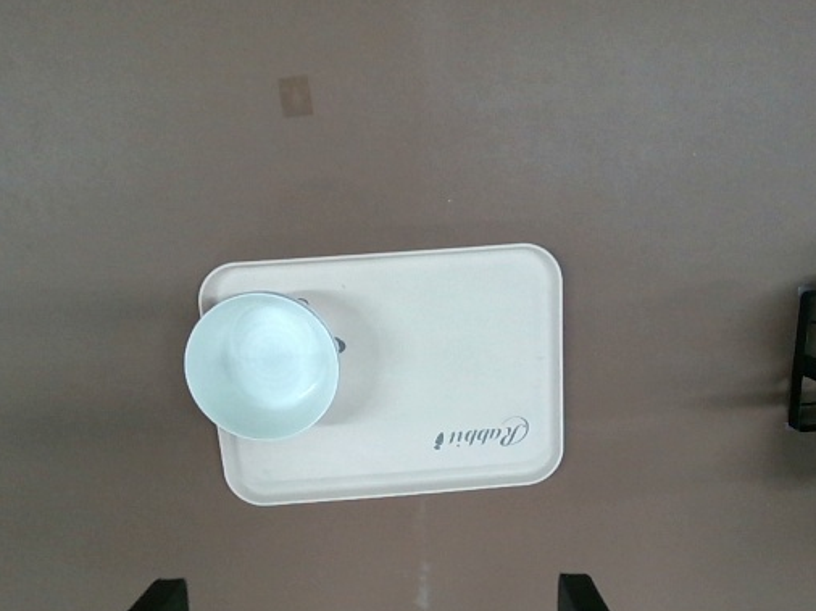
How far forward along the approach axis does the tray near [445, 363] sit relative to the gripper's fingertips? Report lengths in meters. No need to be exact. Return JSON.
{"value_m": 0.39}
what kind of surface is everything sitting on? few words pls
plain brownish-grey flat surface
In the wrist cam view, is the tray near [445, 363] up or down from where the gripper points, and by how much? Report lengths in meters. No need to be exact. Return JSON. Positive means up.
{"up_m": 0.02}
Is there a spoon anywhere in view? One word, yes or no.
No
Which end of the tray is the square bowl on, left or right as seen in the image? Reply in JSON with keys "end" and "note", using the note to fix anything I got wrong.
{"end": "left", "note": "the bowl is round, not square"}
